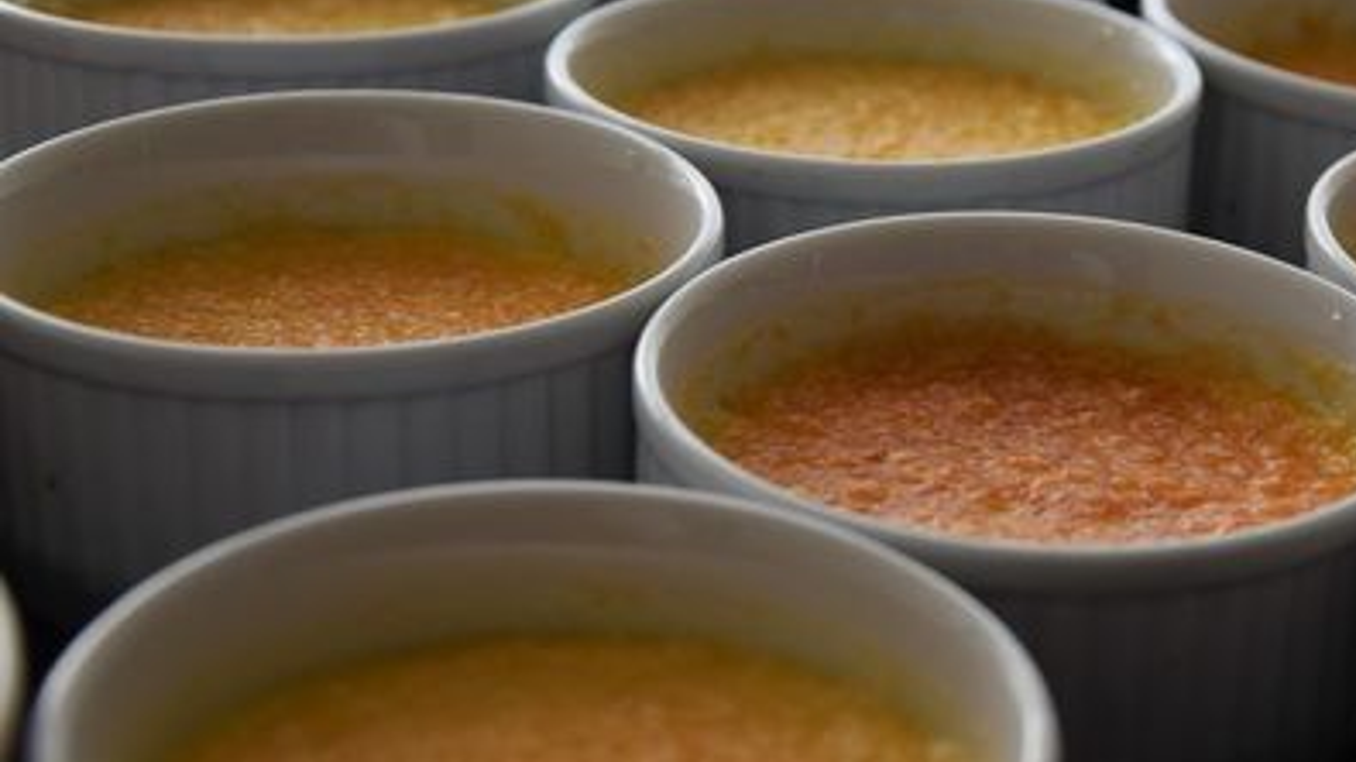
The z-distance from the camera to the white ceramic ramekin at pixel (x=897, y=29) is 55.9cm.
